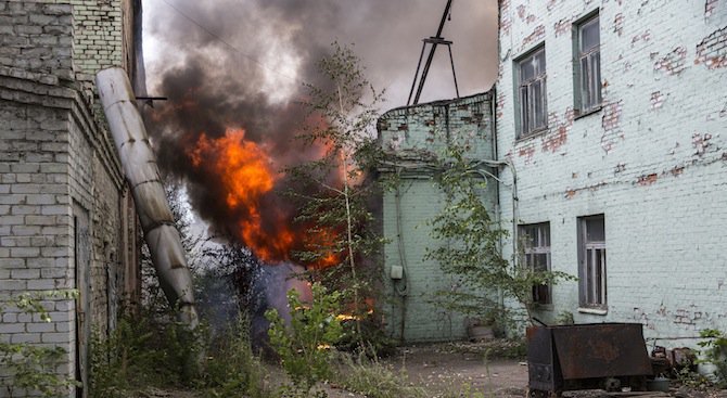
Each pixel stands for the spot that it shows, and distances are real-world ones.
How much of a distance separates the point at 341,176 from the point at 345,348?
3.25 m

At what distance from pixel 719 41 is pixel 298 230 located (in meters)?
10.1

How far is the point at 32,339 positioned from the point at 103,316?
10.6 ft

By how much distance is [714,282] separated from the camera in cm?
980

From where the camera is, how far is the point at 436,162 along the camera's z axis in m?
15.9

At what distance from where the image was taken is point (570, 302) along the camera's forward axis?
13234 mm

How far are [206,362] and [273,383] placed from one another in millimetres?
950

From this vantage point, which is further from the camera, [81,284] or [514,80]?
[514,80]

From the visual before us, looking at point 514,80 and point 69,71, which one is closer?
point 69,71

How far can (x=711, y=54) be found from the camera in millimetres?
9867

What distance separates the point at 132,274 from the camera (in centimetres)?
1531

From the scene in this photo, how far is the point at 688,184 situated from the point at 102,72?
8.40 metres

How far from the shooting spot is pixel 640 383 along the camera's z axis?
8.61 meters

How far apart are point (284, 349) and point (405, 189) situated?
341 inches

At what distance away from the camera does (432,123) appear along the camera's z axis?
16.2 metres

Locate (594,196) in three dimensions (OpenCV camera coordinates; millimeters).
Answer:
(3700, -35, 12508)

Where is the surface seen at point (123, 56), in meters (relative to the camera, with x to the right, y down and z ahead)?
(-3.91, -2.32, 12.70)

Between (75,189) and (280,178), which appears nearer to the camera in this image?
(75,189)

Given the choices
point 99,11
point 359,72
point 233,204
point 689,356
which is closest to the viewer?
point 689,356

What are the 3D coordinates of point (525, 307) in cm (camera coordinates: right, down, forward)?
(288, 193, 1383)

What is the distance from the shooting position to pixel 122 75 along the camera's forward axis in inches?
455

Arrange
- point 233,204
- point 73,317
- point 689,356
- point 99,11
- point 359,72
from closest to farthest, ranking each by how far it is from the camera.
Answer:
point 73,317
point 689,356
point 99,11
point 359,72
point 233,204

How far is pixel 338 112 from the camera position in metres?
14.8
